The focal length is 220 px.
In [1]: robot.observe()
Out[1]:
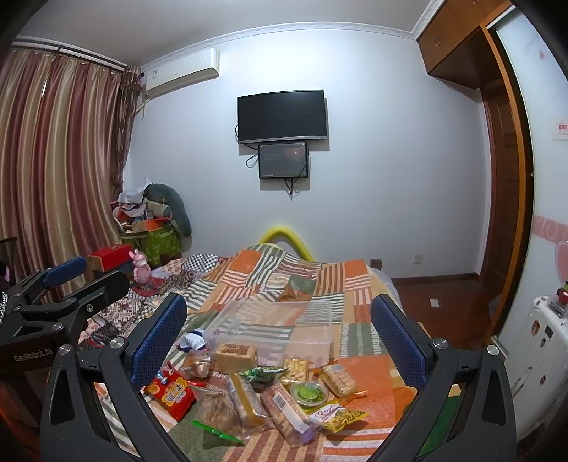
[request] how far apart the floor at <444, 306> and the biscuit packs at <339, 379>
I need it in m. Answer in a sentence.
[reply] The floor at <444, 306> and the biscuit packs at <339, 379> are 1.683 metres apart.
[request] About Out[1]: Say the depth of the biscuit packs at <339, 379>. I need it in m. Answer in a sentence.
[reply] The biscuit packs at <339, 379> have a depth from the camera of 0.302 metres.
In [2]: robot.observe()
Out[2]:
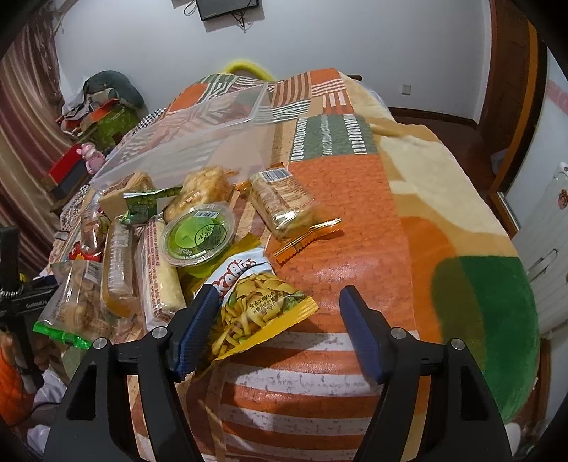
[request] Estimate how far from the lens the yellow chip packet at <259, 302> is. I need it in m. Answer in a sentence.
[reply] The camera sees the yellow chip packet at <259, 302> at a depth of 0.095 metres.
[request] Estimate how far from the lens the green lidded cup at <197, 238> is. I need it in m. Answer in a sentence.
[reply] Seen from the camera, the green lidded cup at <197, 238> lies at a depth of 0.139 metres.
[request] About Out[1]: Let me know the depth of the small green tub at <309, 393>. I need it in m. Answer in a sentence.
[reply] The camera sees the small green tub at <309, 393> at a depth of 0.266 metres.
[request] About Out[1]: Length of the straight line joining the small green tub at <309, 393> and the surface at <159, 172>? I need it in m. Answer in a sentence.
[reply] The surface at <159, 172> lies at a distance from the small green tub at <309, 393> of about 2.286 metres.
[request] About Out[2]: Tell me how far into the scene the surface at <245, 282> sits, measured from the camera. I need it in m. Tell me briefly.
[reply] The depth of the surface at <245, 282> is 0.107 metres.
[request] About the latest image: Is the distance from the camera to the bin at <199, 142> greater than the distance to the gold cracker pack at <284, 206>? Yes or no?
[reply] yes
